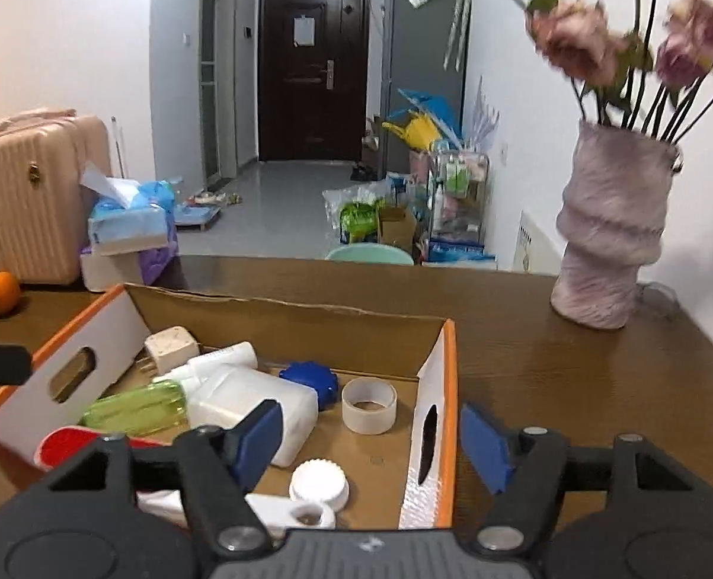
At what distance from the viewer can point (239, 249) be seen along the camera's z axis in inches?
107.55

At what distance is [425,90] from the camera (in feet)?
8.942

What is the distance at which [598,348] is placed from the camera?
44.9cm

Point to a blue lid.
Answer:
[313,378]

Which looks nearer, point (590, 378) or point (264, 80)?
point (590, 378)

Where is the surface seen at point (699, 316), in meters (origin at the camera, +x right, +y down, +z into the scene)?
(0.498, 0.035, 0.499)

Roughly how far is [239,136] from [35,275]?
3.922 meters

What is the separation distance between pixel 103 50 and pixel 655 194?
3045mm

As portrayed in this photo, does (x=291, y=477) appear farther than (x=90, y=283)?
No

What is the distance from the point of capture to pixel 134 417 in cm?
31.7

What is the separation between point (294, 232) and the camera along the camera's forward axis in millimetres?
2966

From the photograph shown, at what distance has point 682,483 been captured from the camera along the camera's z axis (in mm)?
61

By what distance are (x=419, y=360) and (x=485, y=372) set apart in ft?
0.259

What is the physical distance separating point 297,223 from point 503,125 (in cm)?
175.1

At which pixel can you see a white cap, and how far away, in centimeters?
(320,482), 27.5 centimeters

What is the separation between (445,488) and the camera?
0.211 m

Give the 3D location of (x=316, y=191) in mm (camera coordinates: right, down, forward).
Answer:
(-358, -867, 3824)

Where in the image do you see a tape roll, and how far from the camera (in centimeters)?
(370, 403), 35.2 centimeters

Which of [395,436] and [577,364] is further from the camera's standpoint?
[577,364]

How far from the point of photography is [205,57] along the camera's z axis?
10.653 ft
